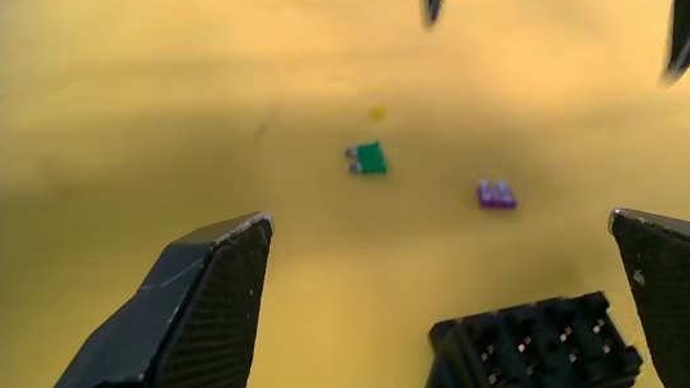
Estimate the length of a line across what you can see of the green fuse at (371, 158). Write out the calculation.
Real size ≈ 1.6 cm
Endpoints: (351, 162), (383, 157)
Size in the image = √((383 - 351)² + (162 - 157)²) = 32 px
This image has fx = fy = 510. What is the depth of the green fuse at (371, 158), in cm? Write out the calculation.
Distance = focal length · real size / size in the image = 510 · 1.6 / 32 = 25.5 cm
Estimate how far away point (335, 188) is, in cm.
23.4
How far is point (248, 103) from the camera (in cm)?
25.9
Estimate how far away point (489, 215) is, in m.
0.24
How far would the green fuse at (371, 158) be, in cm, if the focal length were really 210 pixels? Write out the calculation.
Distance = focal length · real size / size in the image = 210 · 1.6 / 32 = 10.5 cm
